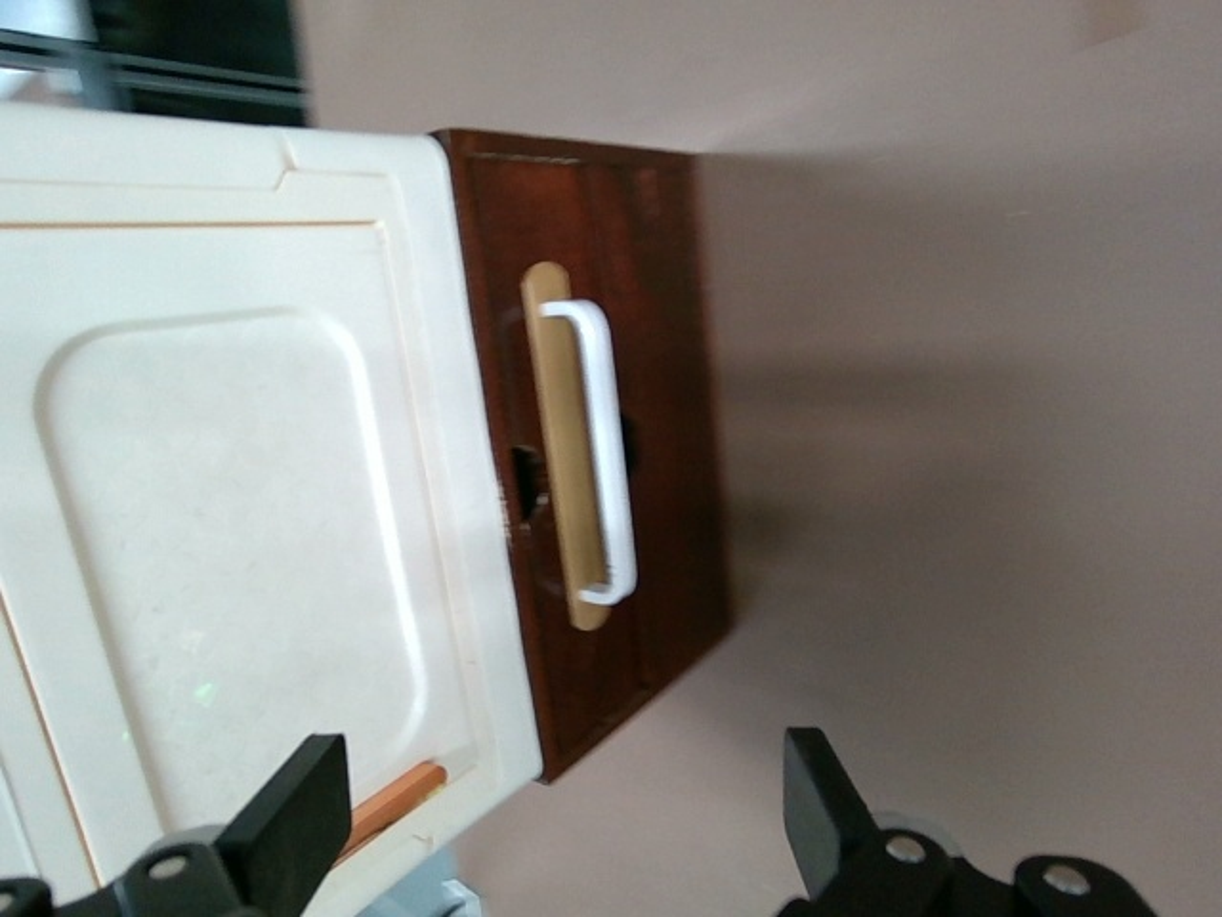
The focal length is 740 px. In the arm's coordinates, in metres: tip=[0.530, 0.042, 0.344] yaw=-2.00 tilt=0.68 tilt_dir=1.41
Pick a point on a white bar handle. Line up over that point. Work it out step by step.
White bar handle: pixel (602, 449)
Where the gripper would land: (960, 400)
Error right in the picture ≈ -0.142 m
Error up in the picture ≈ -0.017 m
Picture right, in the arm's axes = (cos(yaw), sin(yaw)) = (cos(-2.00), sin(-2.00)) = (-0.416, -0.909)
Picture up, in the arm's axes = (-sin(yaw), cos(yaw)) = (0.909, -0.416)
Move = error right × picture right + error up × picture up = -0.142 × (-0.416, -0.909) + (-0.017) × (0.909, -0.416) = (0.044, 0.136) m
New position = tip + move = (0.530, 0.042) + (0.044, 0.136) = (0.574, 0.178) m
Length of the move = √(0.044² + 0.136²) = 0.143 m
Lined up to begin with (within 0.02 m)? 0.143 ≥ 0.02, so no
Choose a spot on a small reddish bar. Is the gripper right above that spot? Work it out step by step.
Small reddish bar: pixel (390, 801)
Where the gripper would land: (960, 400)
Error right in the picture ≈ -0.156 m
Error up in the picture ≈ -0.150 m
Picture right, in the arm's axes = (cos(yaw), sin(yaw)) = (cos(-2.00), sin(-2.00)) = (-0.416, -0.909)
Picture up, in the arm's axes = (-sin(yaw), cos(yaw)) = (0.909, -0.416)
Move = error right × picture right + error up × picture up = -0.156 × (-0.416, -0.909) + (-0.150) × (0.909, -0.416) = (-0.071, 0.204) m
New position = tip + move = (0.530, 0.042) + (-0.071, 0.204) = (0.459, 0.246) m
Length of the move = √((-0.071)² + 0.204²) = 0.216 m
Lined up (within 0.02 m)? 0.216 ≥ 0.02, so no
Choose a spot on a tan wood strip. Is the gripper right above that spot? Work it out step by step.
Tan wood strip: pixel (558, 449)
Where the gripper would land: (960, 400)
Error right in the picture ≈ -0.169 m
Error up in the picture ≈ -0.020 m
Picture right, in the arm's axes = (cos(yaw), sin(yaw)) = (cos(-2.00), sin(-2.00)) = (-0.416, -0.909)
Picture up, in the arm's axes = (-sin(yaw), cos(yaw)) = (0.909, -0.416)
Move = error right × picture right + error up × picture up = -0.169 × (-0.416, -0.909) + (-0.020) × (0.909, -0.416) = (0.052, 0.162) m
New position = tip + move = (0.530, 0.042) + (0.052, 0.162) = (0.582, 0.204) m
Length of the move = √(0.052² + 0.162²) = 0.170 m
Lined up (within 0.02 m)? 0.170 ≥ 0.02, so no
